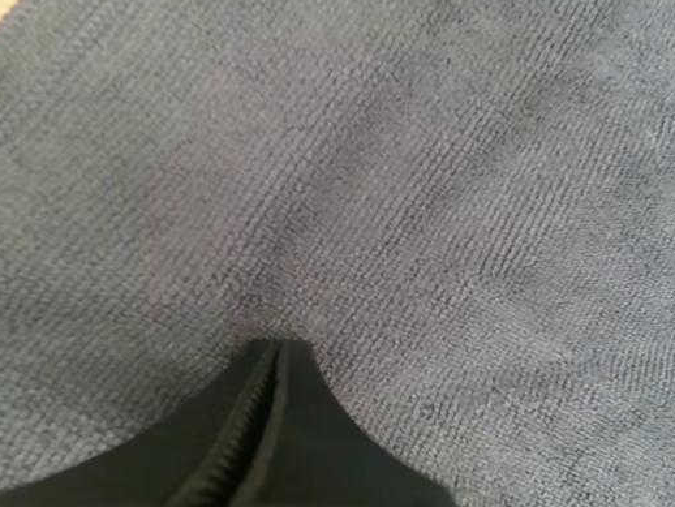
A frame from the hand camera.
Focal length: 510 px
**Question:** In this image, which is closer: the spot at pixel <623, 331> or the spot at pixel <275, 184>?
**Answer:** Closer: the spot at pixel <275, 184>

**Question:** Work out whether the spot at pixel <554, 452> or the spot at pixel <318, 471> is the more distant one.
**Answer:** I think the spot at pixel <554, 452>.

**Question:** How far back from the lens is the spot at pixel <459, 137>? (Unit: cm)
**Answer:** About 14.2 cm.

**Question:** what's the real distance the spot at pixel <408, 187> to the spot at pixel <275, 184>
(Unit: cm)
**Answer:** Looks like 3.6 cm.

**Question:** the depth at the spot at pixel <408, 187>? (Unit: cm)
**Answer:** 13.9 cm from the camera.

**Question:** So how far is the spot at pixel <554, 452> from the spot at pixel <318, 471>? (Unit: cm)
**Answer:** Approximately 10.9 cm.

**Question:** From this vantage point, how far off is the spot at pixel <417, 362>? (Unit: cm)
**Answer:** Its depth is about 14.0 cm.

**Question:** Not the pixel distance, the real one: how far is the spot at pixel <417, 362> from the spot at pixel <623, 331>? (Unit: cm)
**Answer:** Best guess: 6.8 cm.

